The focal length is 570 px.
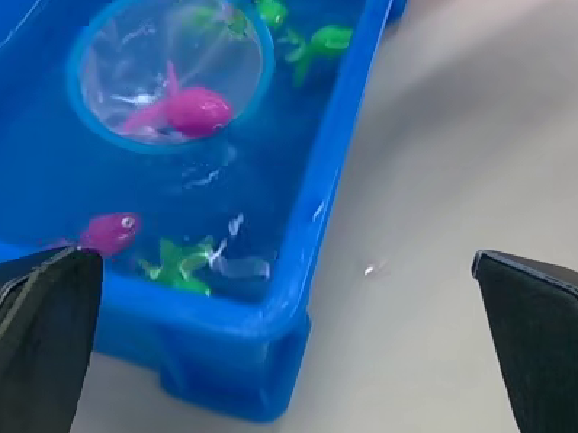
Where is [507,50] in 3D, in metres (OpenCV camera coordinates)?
(0.123, -0.094, 0.328)

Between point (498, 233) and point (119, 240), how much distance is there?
16.1cm

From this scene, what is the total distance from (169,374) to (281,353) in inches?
1.51

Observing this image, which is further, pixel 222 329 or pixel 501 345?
pixel 222 329

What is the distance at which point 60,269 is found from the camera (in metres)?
0.077

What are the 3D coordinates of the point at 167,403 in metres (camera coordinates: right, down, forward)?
(-0.043, 0.065, 0.196)

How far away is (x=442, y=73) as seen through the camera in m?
0.311

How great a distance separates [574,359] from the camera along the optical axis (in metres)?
0.070

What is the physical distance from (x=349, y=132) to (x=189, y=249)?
0.074 metres

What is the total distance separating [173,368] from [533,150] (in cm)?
20.6

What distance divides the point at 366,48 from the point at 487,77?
0.138 m

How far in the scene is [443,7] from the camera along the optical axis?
34.7cm

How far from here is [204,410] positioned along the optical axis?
7.73 inches

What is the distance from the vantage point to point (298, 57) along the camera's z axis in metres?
0.270

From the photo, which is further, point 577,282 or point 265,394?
point 265,394

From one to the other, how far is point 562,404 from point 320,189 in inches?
4.13

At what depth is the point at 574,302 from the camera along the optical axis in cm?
7.1

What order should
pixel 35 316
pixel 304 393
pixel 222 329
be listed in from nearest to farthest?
pixel 35 316 → pixel 222 329 → pixel 304 393

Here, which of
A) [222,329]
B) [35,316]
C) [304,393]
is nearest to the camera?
[35,316]

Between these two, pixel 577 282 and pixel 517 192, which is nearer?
pixel 577 282

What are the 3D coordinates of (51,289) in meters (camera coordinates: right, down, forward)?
(-0.030, 0.009, 0.071)

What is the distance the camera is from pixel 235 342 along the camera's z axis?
145 mm

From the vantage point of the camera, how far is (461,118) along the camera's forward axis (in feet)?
0.960
